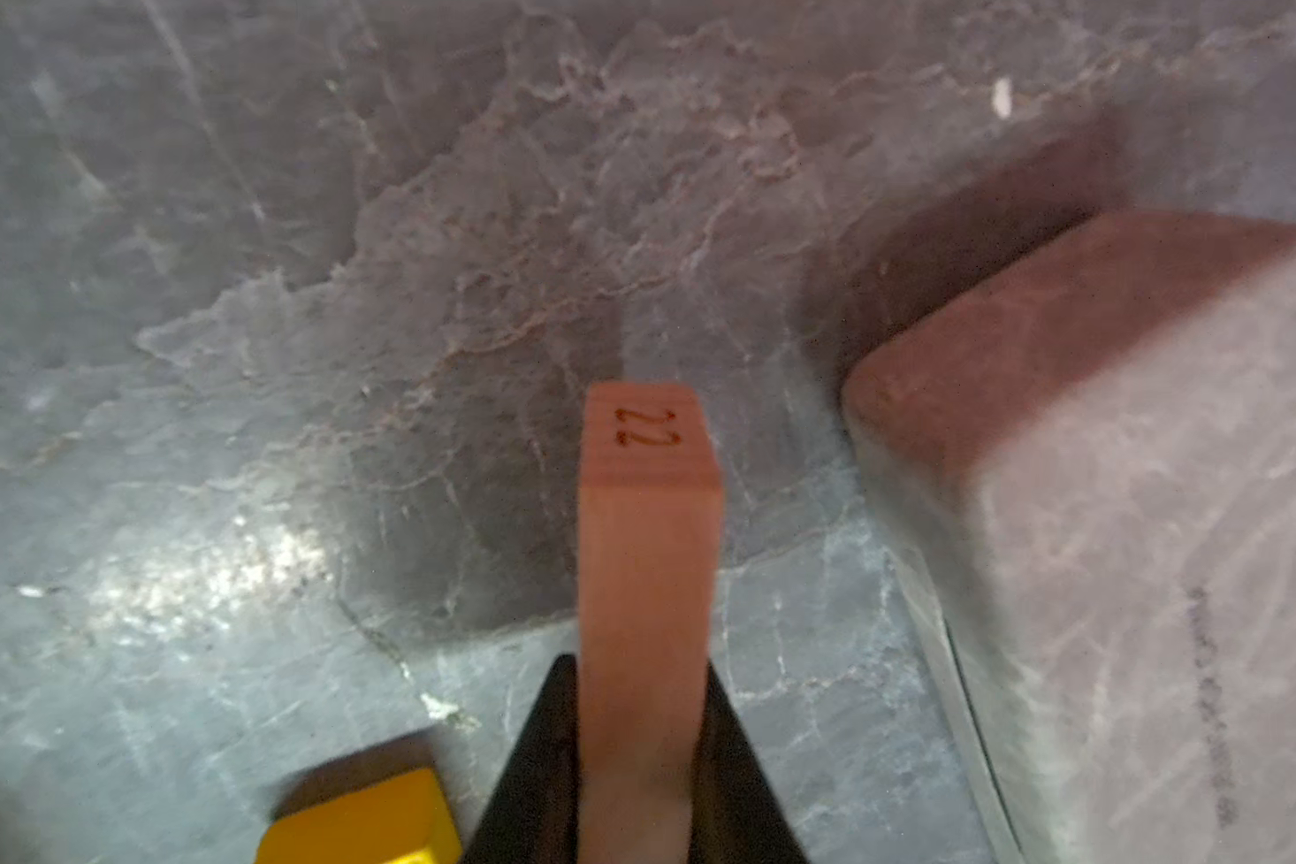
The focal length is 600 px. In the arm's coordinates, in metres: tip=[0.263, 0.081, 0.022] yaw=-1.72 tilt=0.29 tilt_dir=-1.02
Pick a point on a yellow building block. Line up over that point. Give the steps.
Yellow building block: pixel (372, 844)
Spot straight below the gripper: (629, 695)
Gap right in the image ~ -0.043 m
Gap up in the image ~ -0.026 m
Image right, in the arm's axes = (cos(yaw), sin(yaw)) = (cos(-1.72), sin(-1.72)) = (-0.149, -0.989)
Image up, in the arm's axes = (-sin(yaw), cos(yaw)) = (0.989, -0.149)
Move = gap right * image right + gap up * image up = -0.043 * (-0.149, -0.989) + (-0.026) * (0.989, -0.149) = (-0.019, 0.046) m
Target = tip + move = (0.263, 0.081) + (-0.019, 0.046) = (0.244, 0.127) m
Distance to move = sqrt((-0.019)**2 + 0.046**2) = 0.050 m
Lined up before moving (within 0.02 m)? 0.050 >= 0.02, so no
